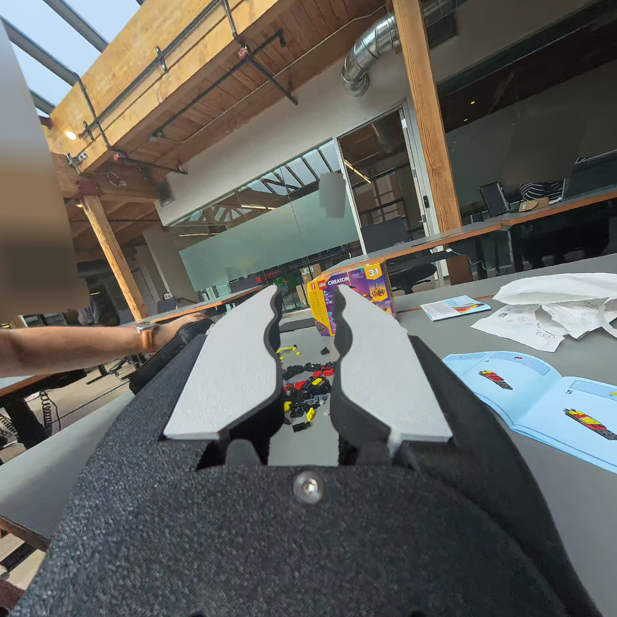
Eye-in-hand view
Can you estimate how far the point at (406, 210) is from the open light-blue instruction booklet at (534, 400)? 13.2 feet.
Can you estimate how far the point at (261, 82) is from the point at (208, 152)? 4.7 feet.
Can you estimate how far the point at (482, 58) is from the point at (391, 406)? 14.6 feet.
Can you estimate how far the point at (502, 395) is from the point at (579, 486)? 0.3 feet.
